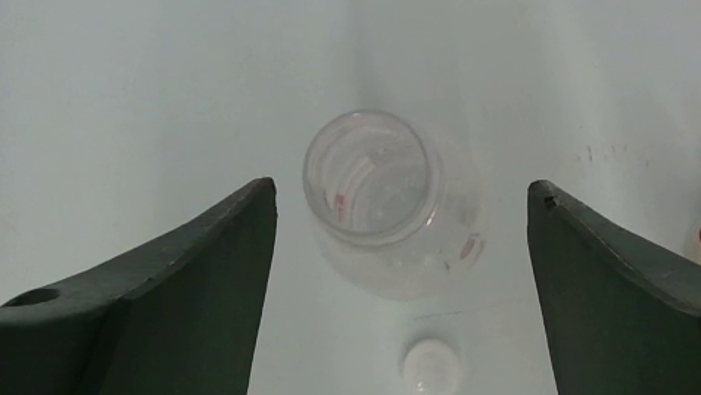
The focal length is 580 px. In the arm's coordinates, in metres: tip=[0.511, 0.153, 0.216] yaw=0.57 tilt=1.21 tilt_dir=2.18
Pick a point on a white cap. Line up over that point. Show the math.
White cap: at (432, 370)
Spot straight below the gripper: (434, 262)
Gap right in the picture: about -0.003 m
Gap up in the picture: about -0.059 m
Picture right, in the arm's axes = (cos(yaw), sin(yaw)) = (cos(0.57), sin(0.57)) = (0.842, 0.540)
Picture up, in the arm's axes = (-sin(yaw), cos(yaw)) = (-0.540, 0.842)
Move = gap right * picture right + gap up * picture up = -0.003 * (0.842, 0.540) + (-0.059) * (-0.540, 0.842) = (0.029, -0.051) m
Goal = tip + move = (0.511, 0.153) + (0.029, -0.051) = (0.540, 0.102) m
Length of the move = sqrt(0.029^2 + (-0.051)^2) = 0.059 m
Lined up to begin with (within 0.02 m)? 0.059 >= 0.02, so no
